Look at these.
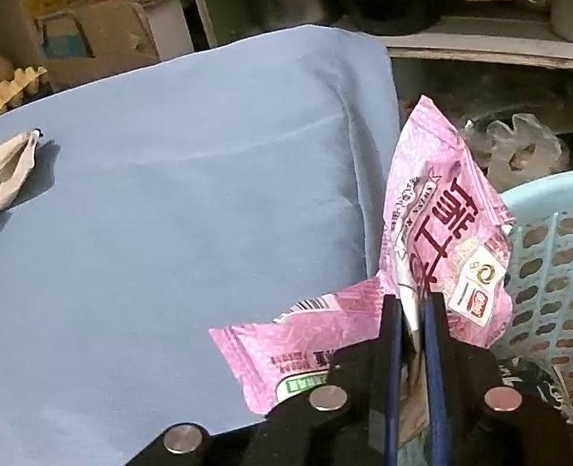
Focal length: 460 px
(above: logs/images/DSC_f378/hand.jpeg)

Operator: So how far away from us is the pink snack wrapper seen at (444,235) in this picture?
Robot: 0.123 meters
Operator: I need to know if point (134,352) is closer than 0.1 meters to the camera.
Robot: no
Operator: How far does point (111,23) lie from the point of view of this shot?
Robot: 0.698 meters
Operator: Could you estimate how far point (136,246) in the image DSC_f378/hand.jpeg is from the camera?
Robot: 0.278 meters
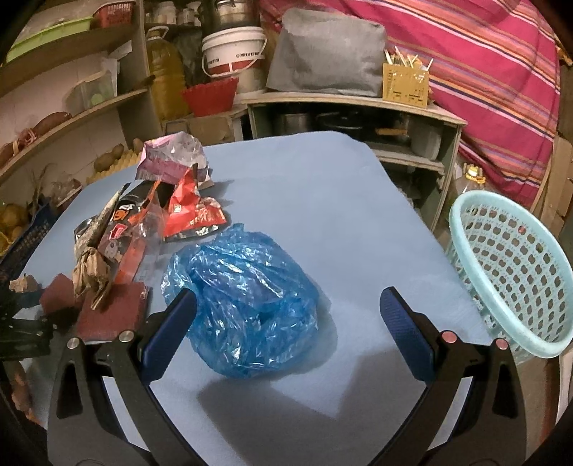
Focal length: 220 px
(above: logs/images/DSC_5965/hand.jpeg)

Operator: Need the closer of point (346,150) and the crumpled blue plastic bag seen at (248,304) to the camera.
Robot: the crumpled blue plastic bag seen at (248,304)
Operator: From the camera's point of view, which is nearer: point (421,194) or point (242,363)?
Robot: point (242,363)
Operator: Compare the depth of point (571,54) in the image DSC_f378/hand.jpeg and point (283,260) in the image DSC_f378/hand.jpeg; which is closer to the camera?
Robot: point (283,260) in the image DSC_f378/hand.jpeg
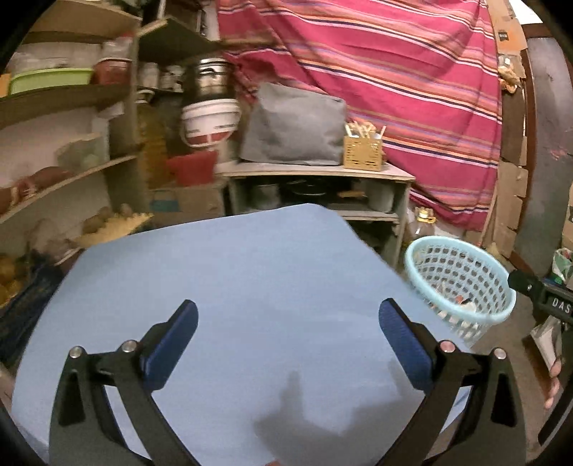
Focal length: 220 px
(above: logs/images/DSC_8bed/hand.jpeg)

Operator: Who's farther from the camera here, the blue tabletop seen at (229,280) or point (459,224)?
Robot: point (459,224)
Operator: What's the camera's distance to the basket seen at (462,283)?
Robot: 0.388 meters
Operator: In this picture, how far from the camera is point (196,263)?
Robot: 0.389 meters
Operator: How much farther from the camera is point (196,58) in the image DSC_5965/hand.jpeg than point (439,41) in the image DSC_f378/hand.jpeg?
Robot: 0.113 meters
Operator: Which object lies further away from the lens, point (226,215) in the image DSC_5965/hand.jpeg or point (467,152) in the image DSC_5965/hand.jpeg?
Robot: point (467,152) in the image DSC_5965/hand.jpeg
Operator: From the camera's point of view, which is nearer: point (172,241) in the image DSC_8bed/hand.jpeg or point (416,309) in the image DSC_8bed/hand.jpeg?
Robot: point (416,309) in the image DSC_8bed/hand.jpeg
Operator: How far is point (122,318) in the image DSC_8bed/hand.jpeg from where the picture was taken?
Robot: 0.256 meters
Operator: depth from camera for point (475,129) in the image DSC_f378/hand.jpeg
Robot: 0.786 meters
